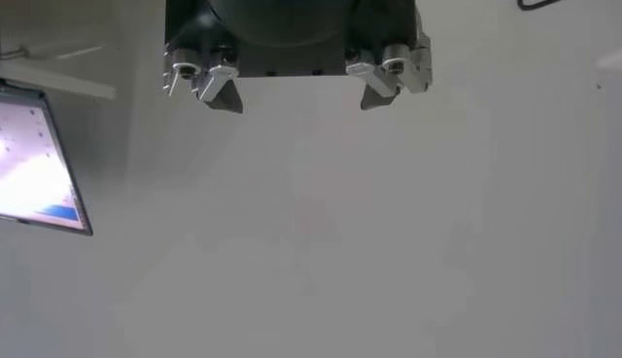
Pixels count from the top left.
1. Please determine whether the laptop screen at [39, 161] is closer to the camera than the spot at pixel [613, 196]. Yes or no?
no
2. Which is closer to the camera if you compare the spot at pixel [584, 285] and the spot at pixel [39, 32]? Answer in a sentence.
Comparing the spot at pixel [584, 285] and the spot at pixel [39, 32], the smaller distance from the camera belongs to the spot at pixel [584, 285].
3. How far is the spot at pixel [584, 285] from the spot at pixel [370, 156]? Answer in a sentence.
Taking depth into account, the spot at pixel [584, 285] and the spot at pixel [370, 156] are 14.4 inches apart.
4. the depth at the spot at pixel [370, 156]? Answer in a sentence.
The camera's distance to the spot at pixel [370, 156] comes out to 20.9 inches.
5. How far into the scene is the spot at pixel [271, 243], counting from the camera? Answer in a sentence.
Relative to the camera, the spot at pixel [271, 243] sits at a depth of 22.7 inches.
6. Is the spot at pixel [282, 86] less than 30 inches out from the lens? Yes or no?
yes
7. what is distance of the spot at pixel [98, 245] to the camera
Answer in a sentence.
In camera coordinates, the spot at pixel [98, 245] has a depth of 25.8 inches.
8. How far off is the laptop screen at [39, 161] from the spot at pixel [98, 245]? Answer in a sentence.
Between the spot at pixel [98, 245] and the laptop screen at [39, 161], the distance is 8.2 inches.
